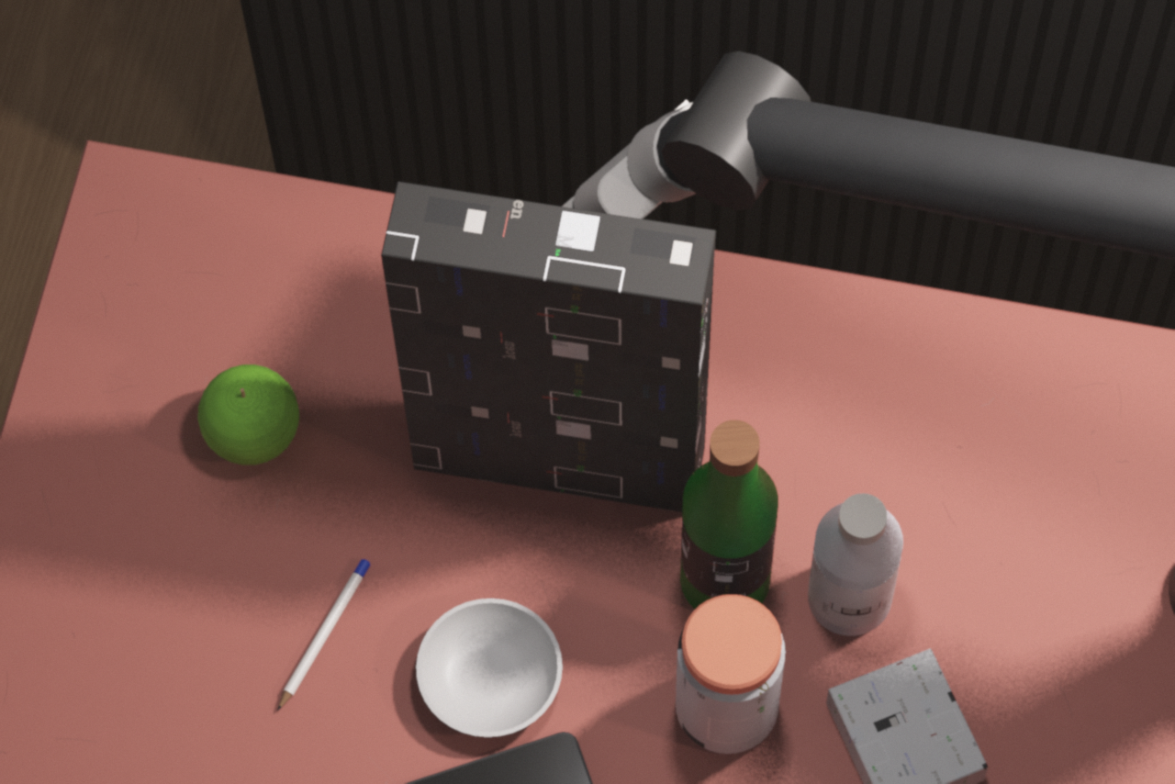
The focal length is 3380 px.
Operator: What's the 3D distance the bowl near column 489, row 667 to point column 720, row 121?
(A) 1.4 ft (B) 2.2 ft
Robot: A
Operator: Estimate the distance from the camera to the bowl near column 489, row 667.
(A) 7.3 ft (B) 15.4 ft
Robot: A
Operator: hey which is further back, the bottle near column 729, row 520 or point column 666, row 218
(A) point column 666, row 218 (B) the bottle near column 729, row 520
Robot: A
